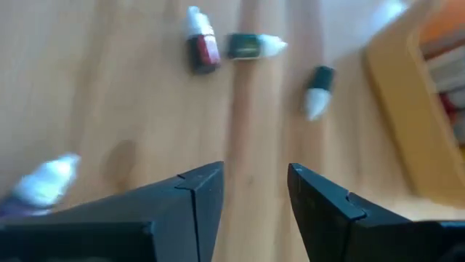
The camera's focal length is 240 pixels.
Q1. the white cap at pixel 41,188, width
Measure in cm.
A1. The true width of the white cap at pixel 41,188 is 1.9 cm.

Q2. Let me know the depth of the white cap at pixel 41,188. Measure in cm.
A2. The white cap at pixel 41,188 is at a depth of 11.4 cm.

